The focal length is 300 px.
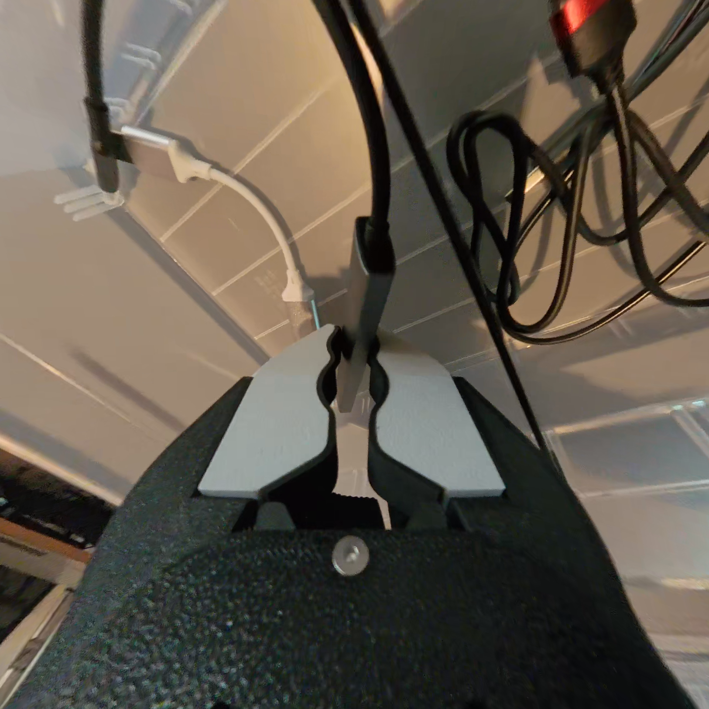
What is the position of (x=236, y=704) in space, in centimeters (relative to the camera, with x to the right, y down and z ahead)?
(-1.4, 4.2, 3.6)

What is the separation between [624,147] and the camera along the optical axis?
0.084 meters

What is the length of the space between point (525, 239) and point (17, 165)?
0.199 meters

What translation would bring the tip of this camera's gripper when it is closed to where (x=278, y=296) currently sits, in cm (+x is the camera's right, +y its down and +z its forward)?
(-4.1, -2.0, 2.0)

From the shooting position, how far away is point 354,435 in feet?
0.616

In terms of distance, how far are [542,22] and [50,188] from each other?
18.4cm

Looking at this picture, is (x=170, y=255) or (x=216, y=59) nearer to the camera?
(x=216, y=59)

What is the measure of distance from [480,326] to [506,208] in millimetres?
57

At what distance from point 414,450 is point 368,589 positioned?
3.1 centimetres

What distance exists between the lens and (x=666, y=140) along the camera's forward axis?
100 mm

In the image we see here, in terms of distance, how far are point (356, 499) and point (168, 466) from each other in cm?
7.4

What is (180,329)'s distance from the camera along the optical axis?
162 millimetres

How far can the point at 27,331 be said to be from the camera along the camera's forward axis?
103 mm

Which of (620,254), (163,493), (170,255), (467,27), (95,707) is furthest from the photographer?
(170,255)

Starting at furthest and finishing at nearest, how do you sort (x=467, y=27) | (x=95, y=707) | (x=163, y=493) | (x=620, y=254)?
(x=620, y=254)
(x=467, y=27)
(x=163, y=493)
(x=95, y=707)

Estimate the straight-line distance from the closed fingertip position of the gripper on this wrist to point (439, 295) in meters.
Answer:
0.047

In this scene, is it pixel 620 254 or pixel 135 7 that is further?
pixel 620 254

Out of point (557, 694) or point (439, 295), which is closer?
point (557, 694)

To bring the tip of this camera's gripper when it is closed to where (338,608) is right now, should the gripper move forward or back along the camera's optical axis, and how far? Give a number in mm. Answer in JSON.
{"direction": "back", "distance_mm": 100}

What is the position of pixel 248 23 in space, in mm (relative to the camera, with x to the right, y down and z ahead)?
(-34, -108, 97)

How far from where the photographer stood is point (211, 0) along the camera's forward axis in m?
0.095

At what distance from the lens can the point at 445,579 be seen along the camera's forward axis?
4.6 cm

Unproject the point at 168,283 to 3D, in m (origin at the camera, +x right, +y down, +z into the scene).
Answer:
(-0.099, -0.038, 0.158)

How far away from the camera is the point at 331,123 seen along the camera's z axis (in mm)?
110

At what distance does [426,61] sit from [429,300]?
0.288 ft

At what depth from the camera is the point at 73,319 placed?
0.118 meters

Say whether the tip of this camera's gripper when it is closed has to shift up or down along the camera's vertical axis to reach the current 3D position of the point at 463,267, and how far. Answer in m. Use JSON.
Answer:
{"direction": "up", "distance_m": 0.025}
